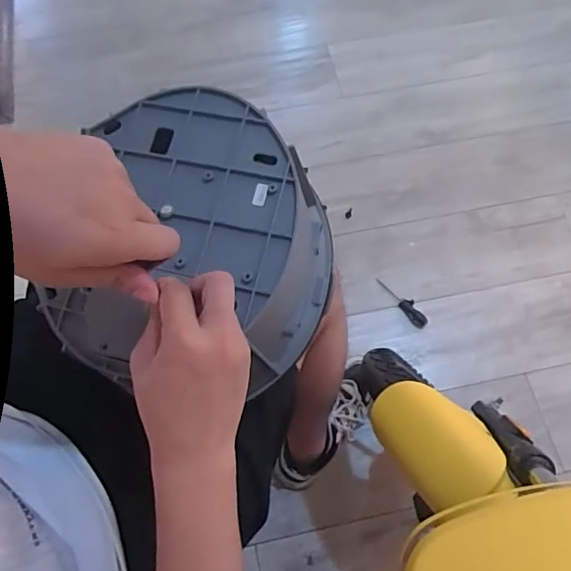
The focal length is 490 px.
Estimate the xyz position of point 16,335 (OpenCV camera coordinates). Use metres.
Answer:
(-0.295, 0.055, 0.542)

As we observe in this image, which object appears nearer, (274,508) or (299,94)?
(274,508)

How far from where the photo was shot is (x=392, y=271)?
1122mm

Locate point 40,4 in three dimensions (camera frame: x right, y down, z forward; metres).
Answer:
(-0.688, -0.788, 1.388)

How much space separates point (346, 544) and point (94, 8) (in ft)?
4.845

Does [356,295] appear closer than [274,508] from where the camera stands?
No

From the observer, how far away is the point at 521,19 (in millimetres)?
1373

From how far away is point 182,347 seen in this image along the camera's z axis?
0.316 m

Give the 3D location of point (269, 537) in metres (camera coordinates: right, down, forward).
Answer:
(-0.030, 0.474, 0.932)

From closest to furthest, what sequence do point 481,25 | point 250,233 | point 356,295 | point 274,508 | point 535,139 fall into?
point 250,233, point 274,508, point 356,295, point 535,139, point 481,25

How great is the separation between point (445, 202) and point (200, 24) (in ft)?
2.771

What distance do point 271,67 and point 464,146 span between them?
21.67 inches

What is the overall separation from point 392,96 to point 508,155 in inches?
12.93

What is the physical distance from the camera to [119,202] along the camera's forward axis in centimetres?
27.8

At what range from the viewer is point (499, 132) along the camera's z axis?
1.245 meters

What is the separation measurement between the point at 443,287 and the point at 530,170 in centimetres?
39.1

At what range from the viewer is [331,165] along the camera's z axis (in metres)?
1.211

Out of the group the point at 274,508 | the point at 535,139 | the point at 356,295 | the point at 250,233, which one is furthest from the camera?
the point at 535,139

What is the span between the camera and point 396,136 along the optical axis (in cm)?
123.1

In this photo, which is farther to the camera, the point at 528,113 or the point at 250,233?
the point at 528,113

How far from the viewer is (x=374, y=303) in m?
1.097

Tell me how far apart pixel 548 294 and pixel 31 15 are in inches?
59.99

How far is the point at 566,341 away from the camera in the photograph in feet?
3.489
